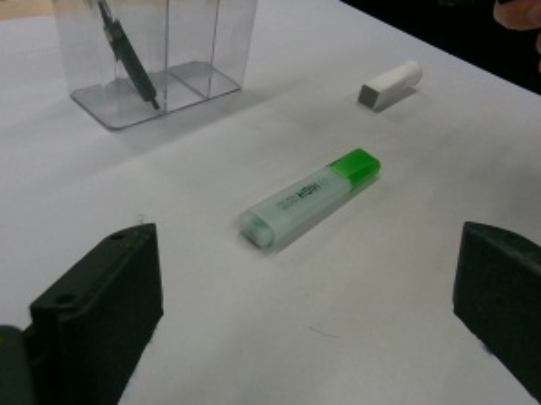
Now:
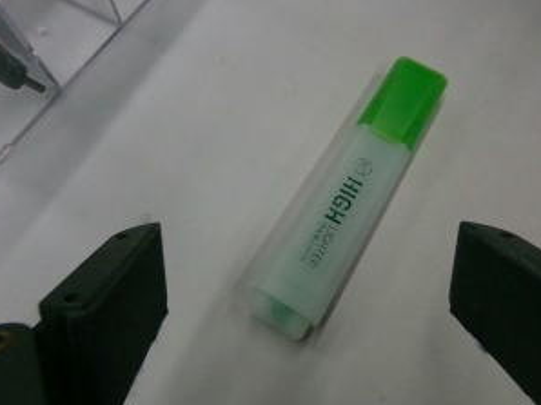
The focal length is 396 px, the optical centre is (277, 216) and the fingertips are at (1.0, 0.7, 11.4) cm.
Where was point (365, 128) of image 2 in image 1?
[329, 168]
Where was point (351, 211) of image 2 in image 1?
[311, 196]
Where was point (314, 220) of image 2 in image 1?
[289, 193]
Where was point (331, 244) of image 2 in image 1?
[295, 204]
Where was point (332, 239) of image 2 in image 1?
[296, 203]
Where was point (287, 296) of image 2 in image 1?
[265, 217]
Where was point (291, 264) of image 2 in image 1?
[271, 204]
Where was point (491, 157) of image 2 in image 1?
[402, 209]
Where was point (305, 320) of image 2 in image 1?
[272, 233]
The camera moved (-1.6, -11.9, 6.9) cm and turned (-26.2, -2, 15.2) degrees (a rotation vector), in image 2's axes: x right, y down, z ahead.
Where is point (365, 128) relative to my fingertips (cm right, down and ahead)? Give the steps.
In image 1: (329, 168)
Lens distortion: small
Corrected for the turn = (329, 168) rotated by (26.2, 2, -15.2) degrees = (310, -59)
Shift in y = -59 - 128 = -187 px
Pixels from centre = -59 - 216 = -275 px
Depth = (focal length * move down - pixels from centre * move ahead) / shift = (396 * (-11.9) - (-275) * 6.9) / (-187) = (-4712.4 - (-1897.5)) / (-187) = -2814.9 / (-187) = 15.1 cm
Right of the camera = (x - centre x) * depth / focal length = (365 - 277) * 15.1 / 396 = 3.4 cm
Down from the camera = (y - centre y) * depth / focal length = (128 - 216) * 15.1 / 396 = -3.4 cm
From the fingertips = (right, down, depth) - fingertips = (3.4, -3.4, 15.1) - (1.0, 0.7, 11.4) = (2.4, -4.1, 3.7) cm
If I closed now, would that point be between the fingertips? no
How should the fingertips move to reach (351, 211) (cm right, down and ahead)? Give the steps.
In image 1: (311, 196)
Lens distortion: small
Corrected for the turn = (311, 196) rotated by (26.2, 2, -15.2) degrees = (297, -15)
Shift in y = -15 - 211 = -226 px
Pixels from centre = -15 - 216 = -231 px
Depth = (focal length * move down - pixels from centre * move ahead) / shift = (396 * (-11.9) - (-231) * 6.9) / (-226) = (-4712.4 - (-1593.9)) / (-226) = -3118.5 / (-226) = 13.8 cm
Right of the camera = (x - centre x) * depth / focal length = (351 - 277) * 13.8 / 396 = 2.6 cm
Down from the camera = (y - centre y) * depth / focal length = (211 - 216) * 13.8 / 396 = -0.2 cm
From the fingertips = (right, down, depth) - fingertips = (2.6, -0.2, 13.8) - (1.0, 0.7, 11.4) = (1.6, -0.9, 2.4) cm
If I closed now, would that point be between the fingertips? no
